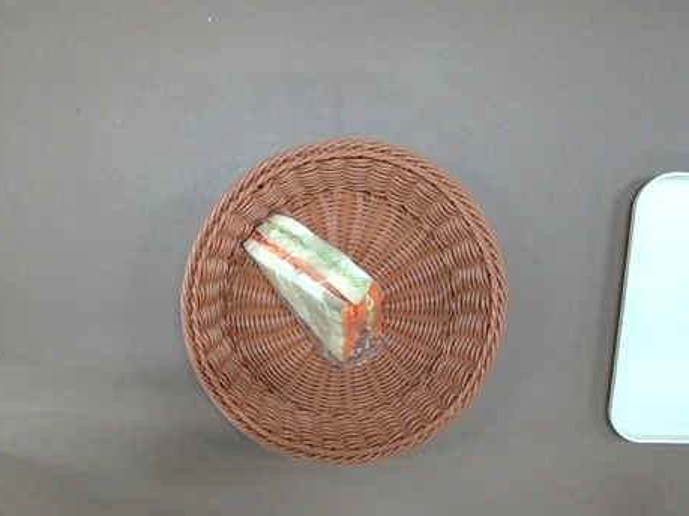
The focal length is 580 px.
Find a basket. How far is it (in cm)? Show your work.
Position in the image: (370, 197)
Edges: (292, 454), (395, 147)
Size in pixels = √((395 - 292)² + (454 - 147)²) = 324 px
Physical size ≈ 29.0 cm
Depth = focal length · physical size / size in pixels = 580 · 29.0 / 324 = 51.9 cm
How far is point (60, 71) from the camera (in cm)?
54.9
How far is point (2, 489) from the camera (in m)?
0.618
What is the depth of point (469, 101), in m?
0.548
